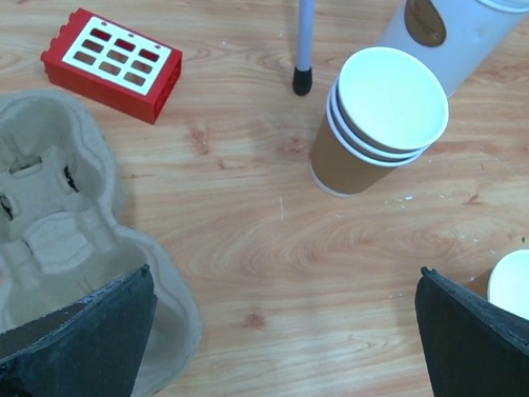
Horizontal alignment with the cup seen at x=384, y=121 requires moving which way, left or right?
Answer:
Right.
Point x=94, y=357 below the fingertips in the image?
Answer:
Yes.
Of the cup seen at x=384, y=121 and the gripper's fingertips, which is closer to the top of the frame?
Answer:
The cup seen at x=384, y=121.
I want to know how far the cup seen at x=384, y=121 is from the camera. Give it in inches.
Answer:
12.9 inches.
